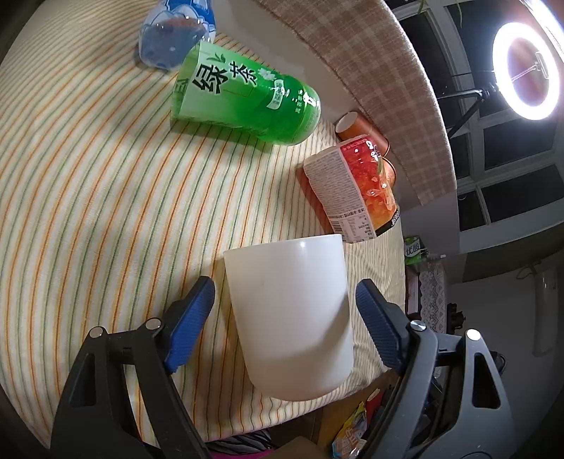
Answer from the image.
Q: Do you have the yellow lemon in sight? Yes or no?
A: No
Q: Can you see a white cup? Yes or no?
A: Yes
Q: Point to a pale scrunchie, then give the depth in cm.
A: I'd need a view that shows the pale scrunchie, and this one doesn't.
